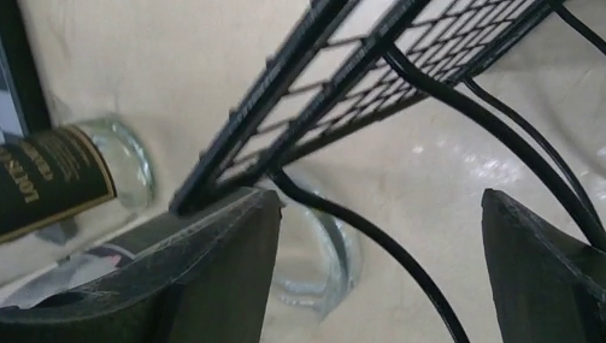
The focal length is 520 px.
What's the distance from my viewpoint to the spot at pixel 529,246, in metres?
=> 0.098 metres
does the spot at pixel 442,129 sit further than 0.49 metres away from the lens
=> no
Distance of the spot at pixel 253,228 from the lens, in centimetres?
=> 12.3 centimetres
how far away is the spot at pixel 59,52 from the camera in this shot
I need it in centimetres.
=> 41.7 centimetres
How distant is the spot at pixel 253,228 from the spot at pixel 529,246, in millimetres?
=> 60 millimetres
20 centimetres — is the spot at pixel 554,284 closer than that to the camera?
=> yes
